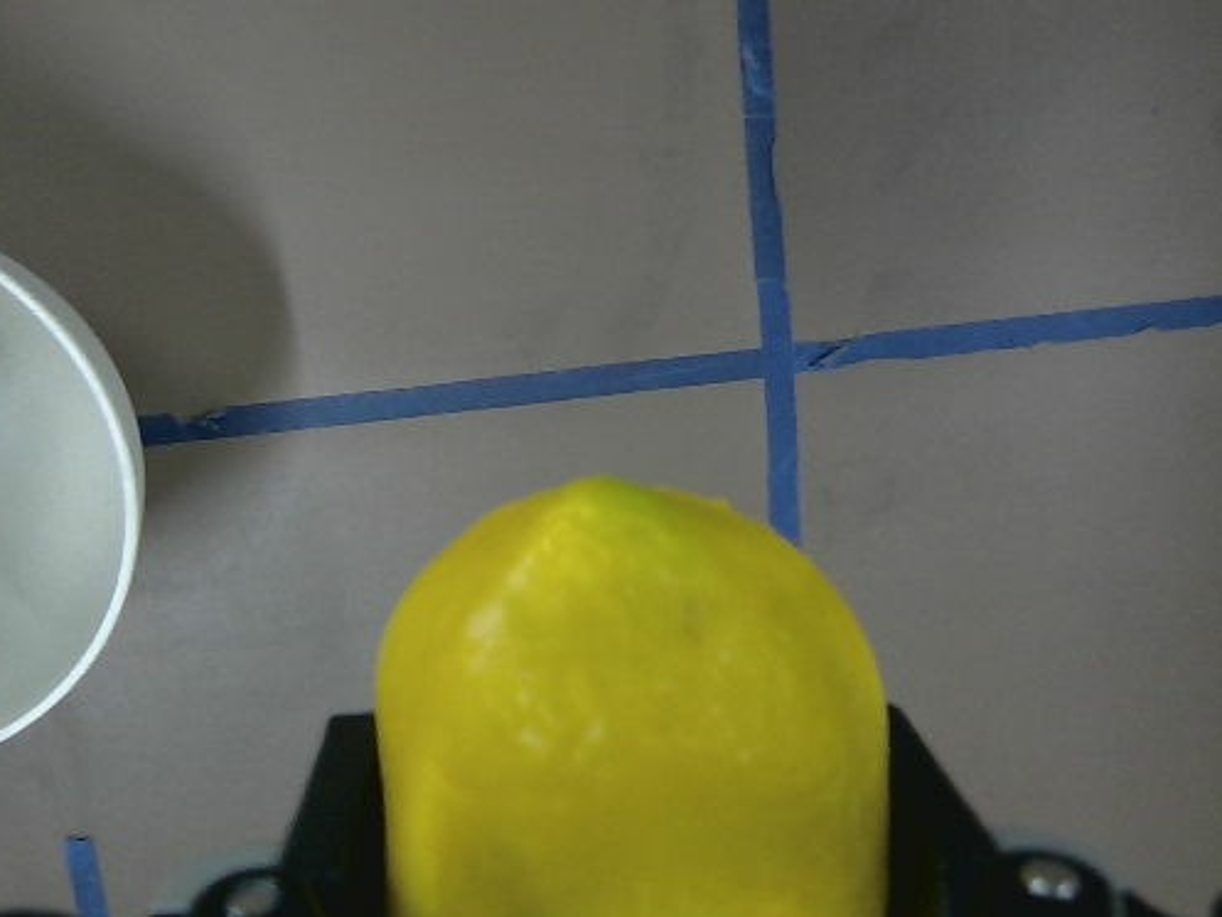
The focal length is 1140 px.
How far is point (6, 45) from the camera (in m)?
0.331
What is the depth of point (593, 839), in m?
0.130
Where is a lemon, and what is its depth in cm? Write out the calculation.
Pixel: (633, 709)
Edge pixels: (377, 711), (886, 711)
Apparent size = 886 − 377 = 509 px
Physical size ≈ 6.4 cm
Distance from the camera = focal length × physical size / apparent size = 1140 × 6.4 / 509 = 14.3 cm
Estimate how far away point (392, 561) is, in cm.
37.3
